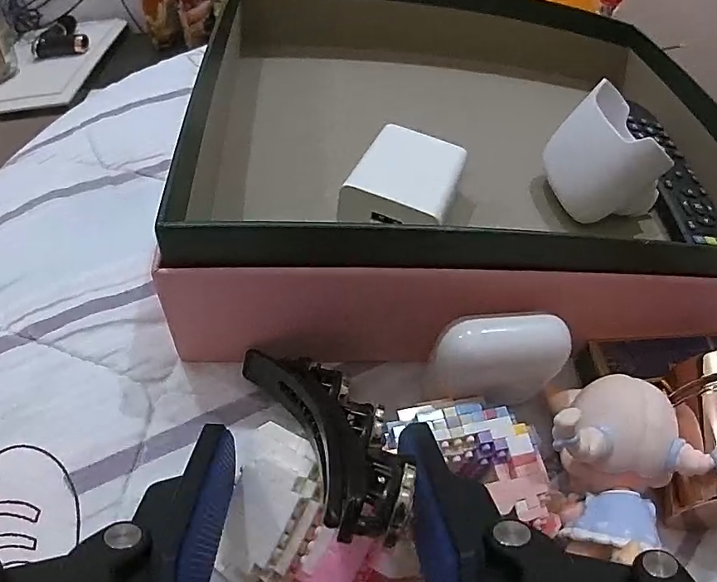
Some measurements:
Depth reading at the surface at (234,128)? No need to be exact. 24 cm.
Which of the two, the surface at (484,7) or the surface at (665,488), is further from the camera? The surface at (484,7).
Checking: how far is the surface at (307,332) from my camera right now? No need to be exact. 15 cm.
Can you tell how far the surface at (319,225) is from the camera? No need to be exact. 12 cm.
how far away is the surface at (484,7) from the surface at (665,488)
No need to be exact. 29 cm.
